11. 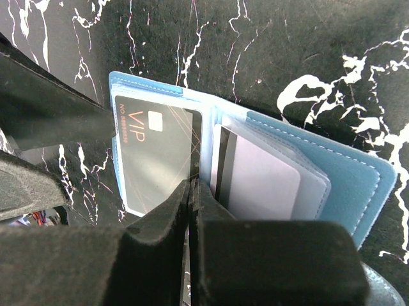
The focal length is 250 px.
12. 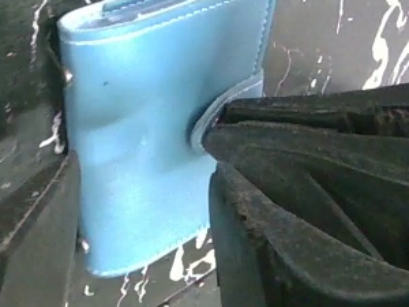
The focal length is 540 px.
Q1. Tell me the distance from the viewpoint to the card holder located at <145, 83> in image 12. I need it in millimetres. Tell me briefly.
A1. Estimated at 159mm.

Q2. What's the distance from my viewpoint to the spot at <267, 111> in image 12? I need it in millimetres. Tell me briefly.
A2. Its depth is about 183mm.

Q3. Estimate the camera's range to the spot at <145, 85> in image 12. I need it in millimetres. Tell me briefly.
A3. It's roughly 159mm from the lens.

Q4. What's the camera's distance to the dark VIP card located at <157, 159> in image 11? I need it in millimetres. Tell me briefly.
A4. Its depth is about 151mm.

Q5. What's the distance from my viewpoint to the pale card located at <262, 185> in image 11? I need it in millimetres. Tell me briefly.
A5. 103mm, roughly.

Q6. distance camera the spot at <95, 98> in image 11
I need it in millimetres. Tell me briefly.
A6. That's 180mm.

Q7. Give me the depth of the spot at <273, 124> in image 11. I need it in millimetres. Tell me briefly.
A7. The spot at <273, 124> in image 11 sits about 106mm away.

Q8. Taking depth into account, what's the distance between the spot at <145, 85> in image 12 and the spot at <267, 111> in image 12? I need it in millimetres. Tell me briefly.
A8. Estimated: 46mm.

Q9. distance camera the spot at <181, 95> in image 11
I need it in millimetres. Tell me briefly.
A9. I'd estimate 133mm.

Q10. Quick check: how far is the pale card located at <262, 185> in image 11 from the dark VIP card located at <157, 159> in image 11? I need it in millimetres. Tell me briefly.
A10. Approximately 71mm.

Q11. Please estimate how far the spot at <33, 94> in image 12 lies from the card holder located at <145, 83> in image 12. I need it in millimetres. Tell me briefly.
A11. 33mm

